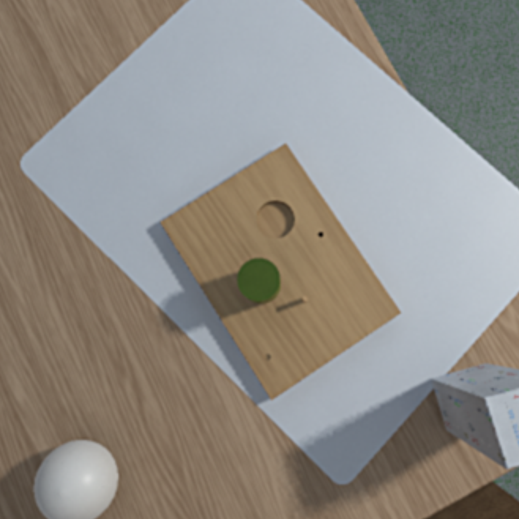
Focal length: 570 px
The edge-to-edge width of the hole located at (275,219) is 3.6 centimeters.
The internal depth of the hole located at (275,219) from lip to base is 1.0 centimeters.
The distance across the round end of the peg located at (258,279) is 3.6 centimeters.
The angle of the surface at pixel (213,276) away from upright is 90°.
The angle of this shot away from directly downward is 7°.
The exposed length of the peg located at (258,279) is 6.0 centimeters.
